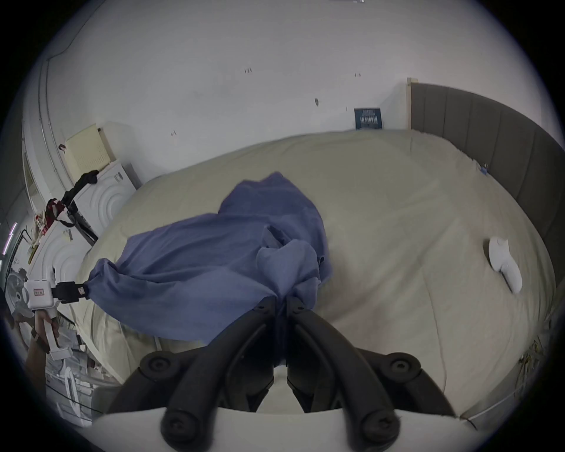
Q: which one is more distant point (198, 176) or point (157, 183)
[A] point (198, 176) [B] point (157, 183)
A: [B] point (157, 183)
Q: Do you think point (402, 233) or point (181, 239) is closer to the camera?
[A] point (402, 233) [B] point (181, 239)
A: [A] point (402, 233)
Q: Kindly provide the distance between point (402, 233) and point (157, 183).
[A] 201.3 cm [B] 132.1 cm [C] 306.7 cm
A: [B] 132.1 cm
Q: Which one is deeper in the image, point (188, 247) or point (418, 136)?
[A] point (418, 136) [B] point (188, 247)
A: [A] point (418, 136)
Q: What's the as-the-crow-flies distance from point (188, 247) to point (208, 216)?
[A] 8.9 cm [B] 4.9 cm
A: [A] 8.9 cm
